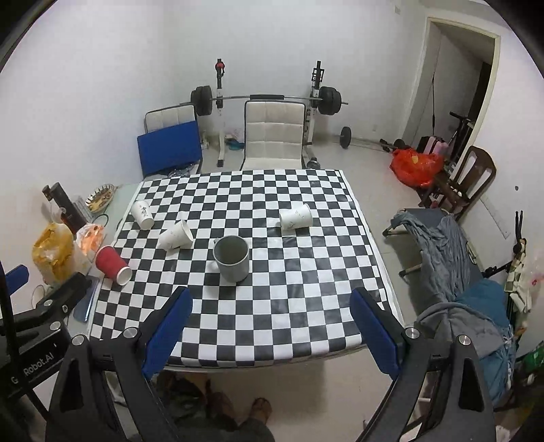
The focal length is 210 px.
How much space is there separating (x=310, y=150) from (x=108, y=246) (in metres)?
2.296

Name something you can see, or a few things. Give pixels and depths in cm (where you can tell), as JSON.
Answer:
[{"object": "checkered table", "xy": [272, 305], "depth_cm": 51.1}, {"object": "grey mug", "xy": [233, 257]}, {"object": "red paper cup", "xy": [113, 265], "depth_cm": 47.6}]

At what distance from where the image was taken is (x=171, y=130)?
1.232m

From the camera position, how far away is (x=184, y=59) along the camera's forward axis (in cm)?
152.9

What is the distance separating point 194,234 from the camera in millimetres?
640

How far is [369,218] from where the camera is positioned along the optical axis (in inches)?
67.94

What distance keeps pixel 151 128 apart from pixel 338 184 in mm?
1378

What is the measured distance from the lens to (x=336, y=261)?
599 millimetres

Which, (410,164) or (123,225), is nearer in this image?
(123,225)

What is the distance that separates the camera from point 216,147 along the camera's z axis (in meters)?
2.385

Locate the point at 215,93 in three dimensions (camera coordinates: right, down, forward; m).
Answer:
(-0.612, -1.514, 1.907)

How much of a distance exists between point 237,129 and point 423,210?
85.97 inches

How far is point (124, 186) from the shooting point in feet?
2.620

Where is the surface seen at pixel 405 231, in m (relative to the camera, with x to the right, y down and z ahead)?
(1.204, 0.007, 1.614)

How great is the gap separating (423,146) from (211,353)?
3.520 meters

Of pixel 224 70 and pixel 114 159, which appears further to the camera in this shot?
pixel 224 70

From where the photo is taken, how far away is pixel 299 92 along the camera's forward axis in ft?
6.701

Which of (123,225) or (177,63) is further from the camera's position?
(177,63)
